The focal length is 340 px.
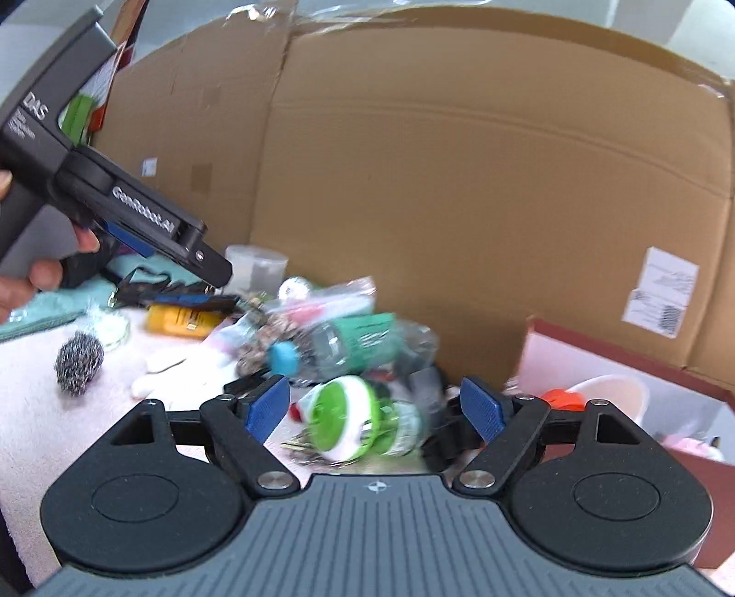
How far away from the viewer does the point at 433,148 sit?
381 mm

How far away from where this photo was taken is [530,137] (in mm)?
326

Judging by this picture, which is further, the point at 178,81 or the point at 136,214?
the point at 178,81

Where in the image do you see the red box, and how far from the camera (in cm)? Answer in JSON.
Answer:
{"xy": [611, 363], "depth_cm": 29.8}

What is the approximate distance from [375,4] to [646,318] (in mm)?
559

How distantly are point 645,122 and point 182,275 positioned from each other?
2.453ft

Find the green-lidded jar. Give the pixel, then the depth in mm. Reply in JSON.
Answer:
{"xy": [354, 416], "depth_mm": 217}

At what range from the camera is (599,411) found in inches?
3.07

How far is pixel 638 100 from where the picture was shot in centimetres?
25.3

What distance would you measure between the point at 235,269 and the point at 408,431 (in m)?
0.326

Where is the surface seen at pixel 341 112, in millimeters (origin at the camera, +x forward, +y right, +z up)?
(425, -48, 258)

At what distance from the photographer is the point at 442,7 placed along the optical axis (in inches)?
13.00

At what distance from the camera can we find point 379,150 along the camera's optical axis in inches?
16.25

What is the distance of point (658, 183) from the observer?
266 millimetres

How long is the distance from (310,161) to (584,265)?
388 mm

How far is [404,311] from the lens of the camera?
44.5 centimetres

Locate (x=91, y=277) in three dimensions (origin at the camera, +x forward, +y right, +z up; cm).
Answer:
(44.4, -49.6, 3.6)

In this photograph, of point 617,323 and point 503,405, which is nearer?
point 503,405
